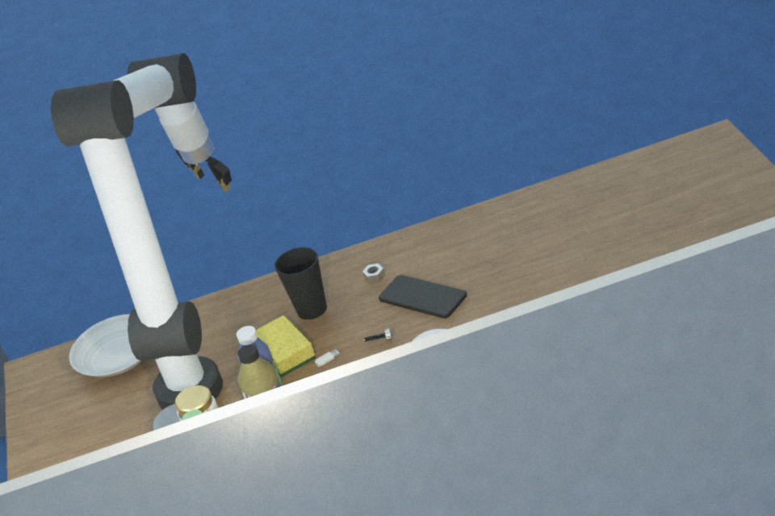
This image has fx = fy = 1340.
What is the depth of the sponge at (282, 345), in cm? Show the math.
Physical size ≈ 6.0 cm
Endpoints: (270, 352), (302, 335)
Apparent size = √((302 − 270)² + (352 − 335)²) = 36 px
Depth = focal length × physical size / apparent size = 1340 × 6.0 / 36 = 223.3 cm
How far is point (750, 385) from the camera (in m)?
1.798
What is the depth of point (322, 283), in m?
2.284
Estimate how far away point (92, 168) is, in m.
1.973
